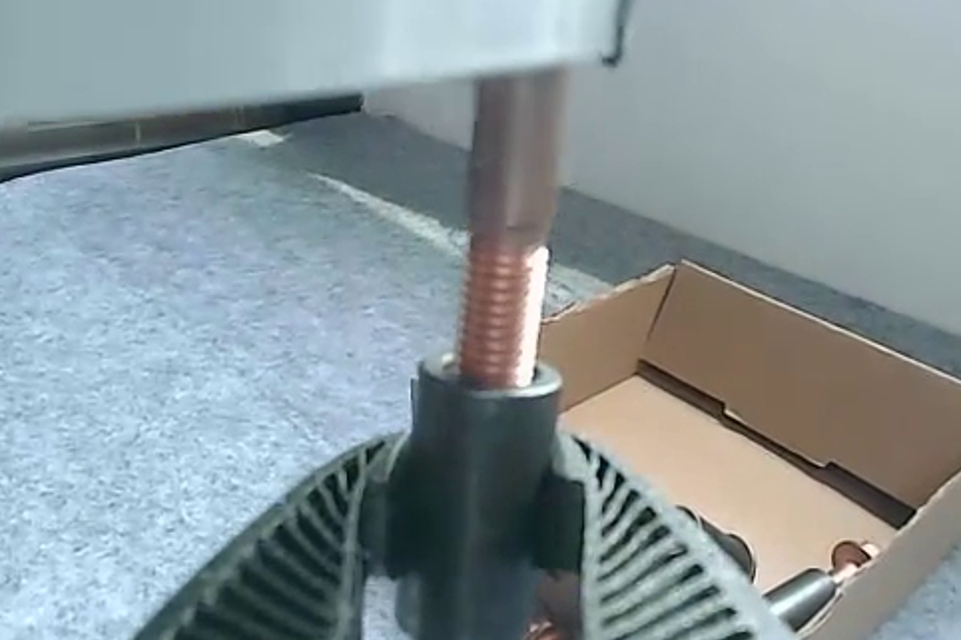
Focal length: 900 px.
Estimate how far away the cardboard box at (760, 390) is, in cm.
35.1
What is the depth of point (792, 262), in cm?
53.0
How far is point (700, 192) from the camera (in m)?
0.563
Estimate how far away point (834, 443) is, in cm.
35.1
